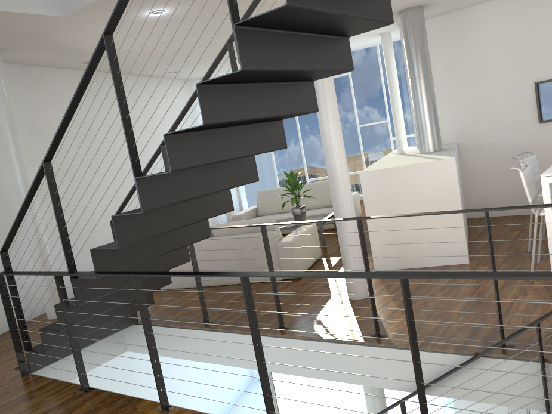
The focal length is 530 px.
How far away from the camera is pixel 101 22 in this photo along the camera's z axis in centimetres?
430

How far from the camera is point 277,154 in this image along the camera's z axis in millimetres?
9235

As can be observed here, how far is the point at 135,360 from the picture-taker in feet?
20.2

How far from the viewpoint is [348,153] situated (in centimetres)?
883

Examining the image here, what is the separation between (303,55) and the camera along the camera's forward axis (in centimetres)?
234

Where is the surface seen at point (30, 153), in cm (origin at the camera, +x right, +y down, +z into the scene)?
(-241, -53, 517)

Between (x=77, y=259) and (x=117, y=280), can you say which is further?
(x=77, y=259)

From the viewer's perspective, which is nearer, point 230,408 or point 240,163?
point 240,163

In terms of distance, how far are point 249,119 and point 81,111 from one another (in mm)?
4155

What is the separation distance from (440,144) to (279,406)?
2.88 meters

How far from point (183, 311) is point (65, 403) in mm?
1459

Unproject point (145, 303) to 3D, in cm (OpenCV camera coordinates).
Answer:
(-64, 47, 259)

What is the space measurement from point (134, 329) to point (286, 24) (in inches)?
118

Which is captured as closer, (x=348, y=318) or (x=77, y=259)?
(x=348, y=318)

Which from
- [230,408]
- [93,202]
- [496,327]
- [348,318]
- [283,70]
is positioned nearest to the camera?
[283,70]

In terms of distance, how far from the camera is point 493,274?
1.57m

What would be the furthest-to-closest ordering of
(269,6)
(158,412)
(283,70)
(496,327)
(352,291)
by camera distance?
(269,6) → (352,291) → (496,327) → (158,412) → (283,70)

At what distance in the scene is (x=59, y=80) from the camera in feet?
18.6

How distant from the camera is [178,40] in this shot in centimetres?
546

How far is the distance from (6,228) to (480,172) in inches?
188

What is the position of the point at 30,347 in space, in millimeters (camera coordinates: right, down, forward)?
(-1637, 938, 3501)

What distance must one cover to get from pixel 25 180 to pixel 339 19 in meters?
3.51

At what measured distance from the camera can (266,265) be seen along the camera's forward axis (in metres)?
4.69
